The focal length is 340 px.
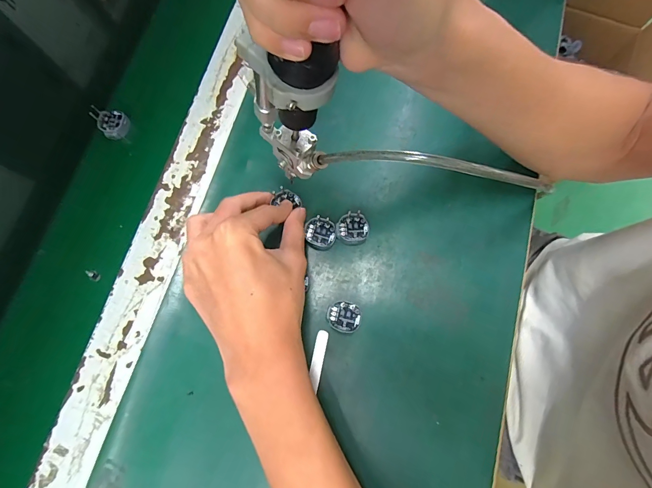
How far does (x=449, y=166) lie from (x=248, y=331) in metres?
0.157

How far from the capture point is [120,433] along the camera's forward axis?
266mm

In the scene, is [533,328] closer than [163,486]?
No

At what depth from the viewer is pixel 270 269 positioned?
0.229m

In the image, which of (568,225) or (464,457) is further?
(568,225)

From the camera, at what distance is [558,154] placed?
10.10 inches

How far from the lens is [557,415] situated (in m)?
0.412

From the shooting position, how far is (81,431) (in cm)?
27.5

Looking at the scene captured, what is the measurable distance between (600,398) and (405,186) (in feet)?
0.902

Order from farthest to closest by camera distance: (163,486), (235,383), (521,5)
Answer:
(521,5) → (163,486) → (235,383)

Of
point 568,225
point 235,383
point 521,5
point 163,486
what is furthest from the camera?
point 568,225

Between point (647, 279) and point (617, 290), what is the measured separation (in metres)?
0.030

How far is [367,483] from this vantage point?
0.265 meters

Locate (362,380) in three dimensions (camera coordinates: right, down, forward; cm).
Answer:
(2.9, 11.1, 27.9)

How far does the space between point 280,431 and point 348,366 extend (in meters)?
0.089

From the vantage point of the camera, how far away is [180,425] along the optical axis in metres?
0.271

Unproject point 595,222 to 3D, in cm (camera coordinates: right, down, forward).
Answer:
(41.8, -3.3, 53.3)

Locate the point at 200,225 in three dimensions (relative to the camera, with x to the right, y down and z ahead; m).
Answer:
(-0.097, -0.014, 0.265)

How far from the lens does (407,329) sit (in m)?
0.288

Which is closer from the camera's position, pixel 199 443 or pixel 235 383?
pixel 235 383

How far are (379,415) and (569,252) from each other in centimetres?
27.1

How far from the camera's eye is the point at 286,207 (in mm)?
294

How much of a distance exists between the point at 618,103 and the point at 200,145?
33.9 centimetres
